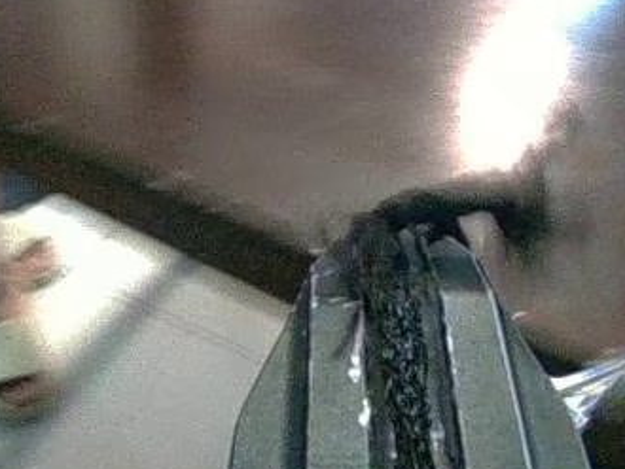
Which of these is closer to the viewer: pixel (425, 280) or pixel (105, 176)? pixel (425, 280)
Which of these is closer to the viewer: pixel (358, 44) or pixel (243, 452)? pixel (243, 452)
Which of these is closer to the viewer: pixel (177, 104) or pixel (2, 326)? pixel (177, 104)
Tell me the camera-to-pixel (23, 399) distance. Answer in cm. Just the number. 101.5
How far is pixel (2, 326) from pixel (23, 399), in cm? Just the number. 10.1
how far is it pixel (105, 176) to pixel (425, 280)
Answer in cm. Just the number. 27.8
